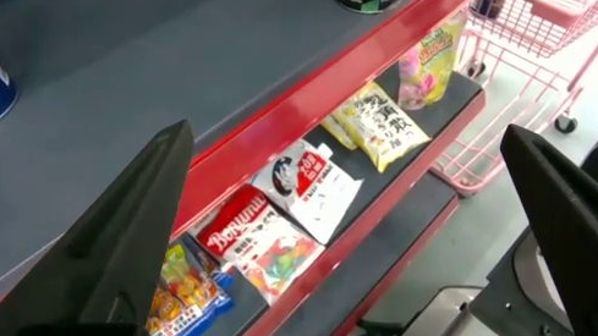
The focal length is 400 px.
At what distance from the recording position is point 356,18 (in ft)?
1.14

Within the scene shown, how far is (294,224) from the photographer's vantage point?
690 millimetres

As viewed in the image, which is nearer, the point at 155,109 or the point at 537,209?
the point at 537,209

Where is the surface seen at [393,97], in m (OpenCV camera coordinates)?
(0.200, -0.150, 0.833)

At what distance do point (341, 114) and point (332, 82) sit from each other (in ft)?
1.53

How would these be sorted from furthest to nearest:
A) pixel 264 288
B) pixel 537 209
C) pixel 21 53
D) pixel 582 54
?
pixel 582 54 → pixel 264 288 → pixel 21 53 → pixel 537 209

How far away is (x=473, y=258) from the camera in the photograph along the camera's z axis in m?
1.19

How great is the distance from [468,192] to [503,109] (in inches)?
18.52

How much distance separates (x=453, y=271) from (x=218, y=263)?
2.636ft

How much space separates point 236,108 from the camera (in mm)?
294

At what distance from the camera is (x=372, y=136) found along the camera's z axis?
757 millimetres

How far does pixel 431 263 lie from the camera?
3.883 ft

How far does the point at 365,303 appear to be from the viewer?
1040mm

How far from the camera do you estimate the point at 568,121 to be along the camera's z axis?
1384mm

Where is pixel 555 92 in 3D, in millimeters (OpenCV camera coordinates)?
(1012, -299, 1507)

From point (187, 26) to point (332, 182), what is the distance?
16.10 inches

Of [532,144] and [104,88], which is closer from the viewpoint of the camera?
[532,144]

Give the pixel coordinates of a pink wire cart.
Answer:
(541, 12)
